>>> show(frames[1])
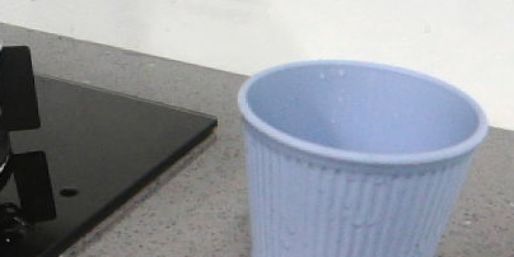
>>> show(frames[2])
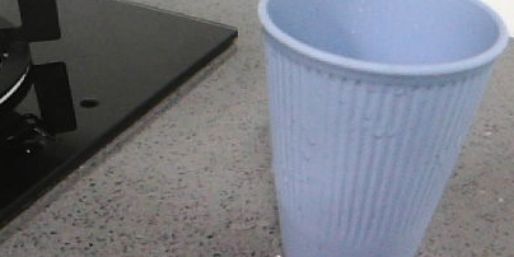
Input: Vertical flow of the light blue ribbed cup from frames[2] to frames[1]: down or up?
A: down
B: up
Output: A
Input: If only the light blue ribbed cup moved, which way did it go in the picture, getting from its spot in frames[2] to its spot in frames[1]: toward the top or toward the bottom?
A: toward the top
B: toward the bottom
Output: B
